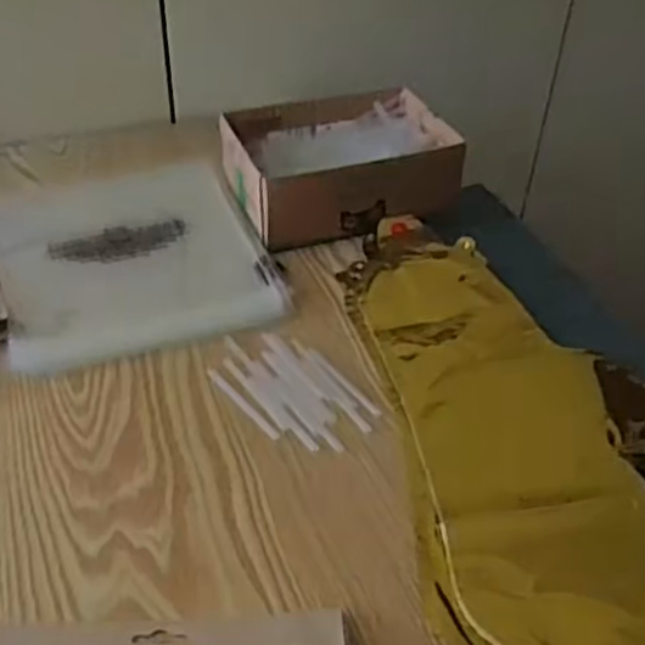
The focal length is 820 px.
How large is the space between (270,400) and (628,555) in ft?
0.79

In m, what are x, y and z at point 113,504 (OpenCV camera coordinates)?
(-0.128, 0.111, 0.496)

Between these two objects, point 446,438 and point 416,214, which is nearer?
point 446,438

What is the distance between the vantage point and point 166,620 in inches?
17.20

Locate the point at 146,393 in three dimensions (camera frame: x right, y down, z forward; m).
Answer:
(-0.122, 0.050, 0.568)

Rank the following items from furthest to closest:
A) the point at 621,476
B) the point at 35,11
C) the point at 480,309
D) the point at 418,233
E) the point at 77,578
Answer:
1. the point at 35,11
2. the point at 418,233
3. the point at 480,309
4. the point at 621,476
5. the point at 77,578

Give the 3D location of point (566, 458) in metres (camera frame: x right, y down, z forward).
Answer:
(0.156, 0.087, 0.532)

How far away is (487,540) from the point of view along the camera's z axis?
484 millimetres

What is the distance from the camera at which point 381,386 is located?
0.58 m

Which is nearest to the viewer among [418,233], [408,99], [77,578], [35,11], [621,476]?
[77,578]

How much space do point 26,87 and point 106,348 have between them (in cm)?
57.1

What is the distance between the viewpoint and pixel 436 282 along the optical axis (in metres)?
0.66

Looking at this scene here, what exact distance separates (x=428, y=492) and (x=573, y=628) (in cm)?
11.1

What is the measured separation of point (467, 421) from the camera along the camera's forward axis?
547 millimetres

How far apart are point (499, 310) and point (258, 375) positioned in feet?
0.63

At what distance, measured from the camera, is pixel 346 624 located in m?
0.43

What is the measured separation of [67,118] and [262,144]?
42.8 centimetres

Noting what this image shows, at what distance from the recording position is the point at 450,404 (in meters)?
0.56

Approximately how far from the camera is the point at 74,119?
1.07m

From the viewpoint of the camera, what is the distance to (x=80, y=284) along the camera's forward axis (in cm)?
65.3

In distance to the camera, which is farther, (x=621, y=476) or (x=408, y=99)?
(x=408, y=99)

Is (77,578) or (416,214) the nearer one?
(77,578)

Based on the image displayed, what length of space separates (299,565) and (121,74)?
0.80m
